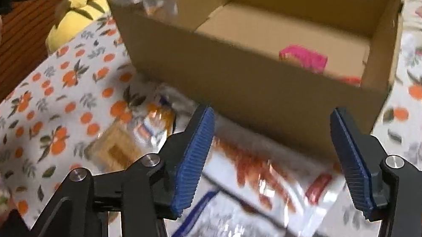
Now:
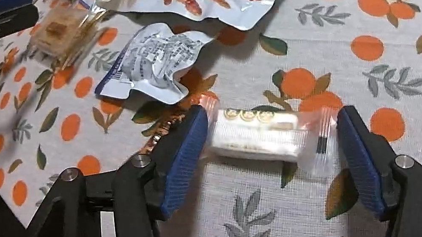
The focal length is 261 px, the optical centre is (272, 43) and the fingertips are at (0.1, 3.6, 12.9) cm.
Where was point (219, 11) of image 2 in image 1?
[288, 216]
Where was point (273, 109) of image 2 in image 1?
out of view
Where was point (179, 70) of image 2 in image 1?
out of view
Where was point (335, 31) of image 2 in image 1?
[366, 233]
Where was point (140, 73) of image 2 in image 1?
out of view
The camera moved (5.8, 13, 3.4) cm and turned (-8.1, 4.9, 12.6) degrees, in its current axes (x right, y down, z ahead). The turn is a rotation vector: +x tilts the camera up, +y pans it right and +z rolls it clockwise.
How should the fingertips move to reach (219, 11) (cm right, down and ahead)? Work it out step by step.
In image 1: (288, 216)
Lens distortion: too large to triangulate
Depth: about 16.4 cm
Right of the camera = (x - centre x) * depth / focal length = (219 - 272) * 16.4 / 261 = -3.3 cm
Down from the camera = (y - centre y) * depth / focal length = (11 - 43) * 16.4 / 261 = -2.0 cm
Offset = (right, down, depth) - fingertips = (-3.3, -2.0, 16.4) - (0.1, 3.6, 12.9) = (-3.4, -5.6, 3.5) cm
Between the fingers? no
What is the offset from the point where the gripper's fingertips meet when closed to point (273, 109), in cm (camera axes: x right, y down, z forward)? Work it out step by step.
In image 1: out of view, so can't triangulate
Depth: about 13.4 cm
Right of the camera = (x - centre x) * depth / focal length = (273 - 272) * 13.4 / 261 = 0.1 cm
Down from the camera = (y - centre y) * depth / focal length = (109 - 43) * 13.4 / 261 = 3.4 cm
Offset = (right, down, depth) - fingertips = (0.1, 3.4, 13.4) - (0.1, 3.6, 12.9) = (0.0, -0.2, 0.5) cm
Between the fingers? maybe
